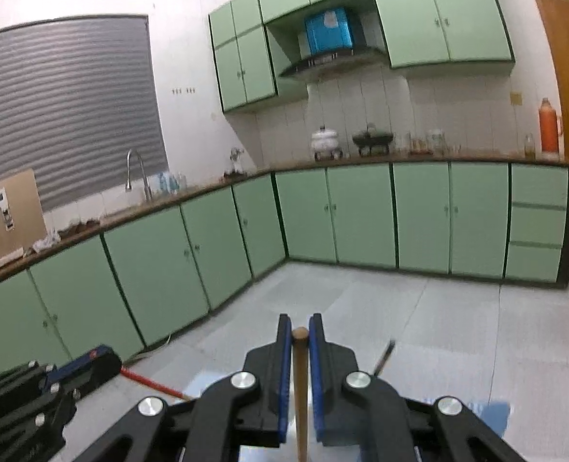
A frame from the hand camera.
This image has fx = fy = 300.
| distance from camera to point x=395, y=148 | 194.1 cm. |
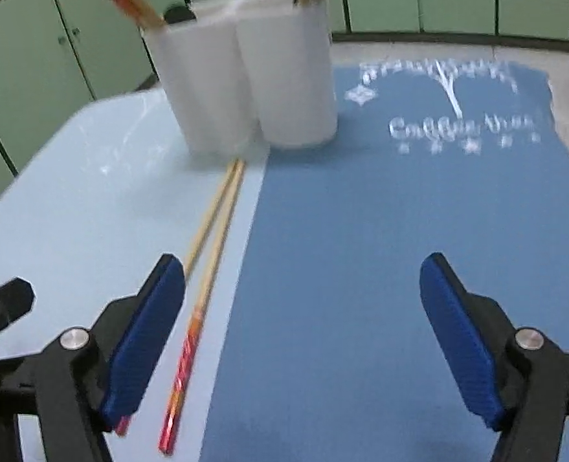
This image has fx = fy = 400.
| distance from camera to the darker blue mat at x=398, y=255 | 23.4 cm. |
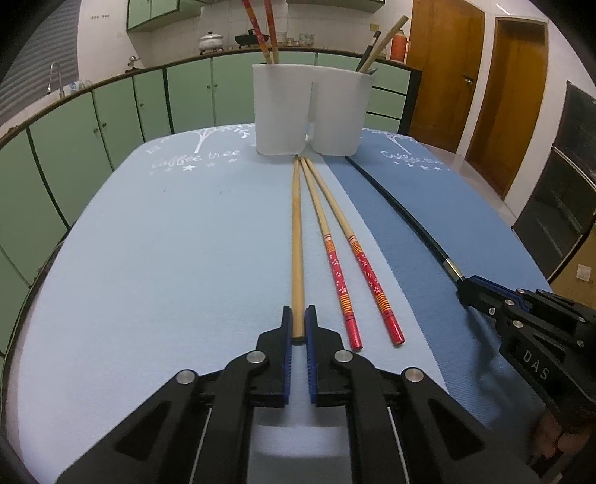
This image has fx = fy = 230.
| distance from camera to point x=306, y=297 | 14.1 cm. |
